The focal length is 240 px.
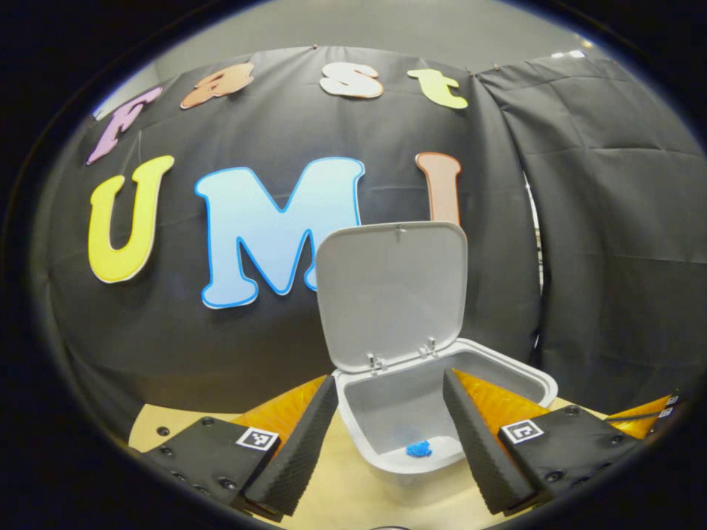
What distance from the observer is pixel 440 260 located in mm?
269

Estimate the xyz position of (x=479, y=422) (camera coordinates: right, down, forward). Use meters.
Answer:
(0.053, 0.080, 0.070)

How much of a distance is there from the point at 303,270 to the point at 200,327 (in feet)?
0.915

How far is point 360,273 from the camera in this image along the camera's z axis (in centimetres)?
25.7

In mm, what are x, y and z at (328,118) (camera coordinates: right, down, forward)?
(-81, -435, 508)

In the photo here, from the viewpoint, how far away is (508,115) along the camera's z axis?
58.2 centimetres

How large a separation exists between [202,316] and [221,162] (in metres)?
0.391

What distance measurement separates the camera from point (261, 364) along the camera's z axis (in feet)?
1.506

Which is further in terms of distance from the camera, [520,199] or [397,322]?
[520,199]

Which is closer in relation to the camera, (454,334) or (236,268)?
(454,334)

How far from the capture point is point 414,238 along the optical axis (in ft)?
0.852

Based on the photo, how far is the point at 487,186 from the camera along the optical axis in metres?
0.614

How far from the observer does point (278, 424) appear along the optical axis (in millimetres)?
84

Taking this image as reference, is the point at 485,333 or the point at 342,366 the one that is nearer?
the point at 342,366

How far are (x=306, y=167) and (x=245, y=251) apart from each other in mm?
245

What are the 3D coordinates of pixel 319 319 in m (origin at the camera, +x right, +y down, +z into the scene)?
(-0.075, 0.131, 0.486)

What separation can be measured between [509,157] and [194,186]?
924 mm

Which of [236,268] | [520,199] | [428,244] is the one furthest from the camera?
[520,199]

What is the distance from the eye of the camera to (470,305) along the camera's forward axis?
622mm

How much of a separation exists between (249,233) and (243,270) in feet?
0.277

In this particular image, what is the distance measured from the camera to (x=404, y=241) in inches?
10.18

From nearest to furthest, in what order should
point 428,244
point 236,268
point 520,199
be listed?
point 428,244 < point 236,268 < point 520,199

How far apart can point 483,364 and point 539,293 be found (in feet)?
1.812
